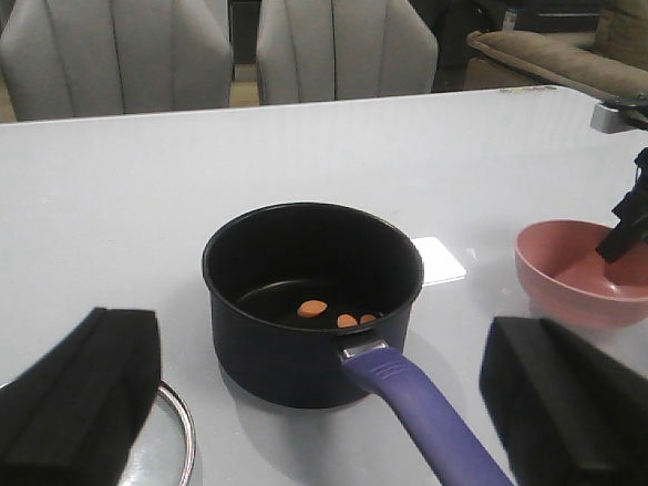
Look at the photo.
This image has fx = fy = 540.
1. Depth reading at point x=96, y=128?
81.8 centimetres
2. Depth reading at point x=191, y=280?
52.6 centimetres
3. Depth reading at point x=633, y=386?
7.8 centimetres
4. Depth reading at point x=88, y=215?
61.6 centimetres
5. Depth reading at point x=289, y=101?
133.7 centimetres
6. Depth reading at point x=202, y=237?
59.0 centimetres
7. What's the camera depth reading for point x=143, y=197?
65.6 centimetres
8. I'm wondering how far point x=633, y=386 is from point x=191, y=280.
48.0 centimetres
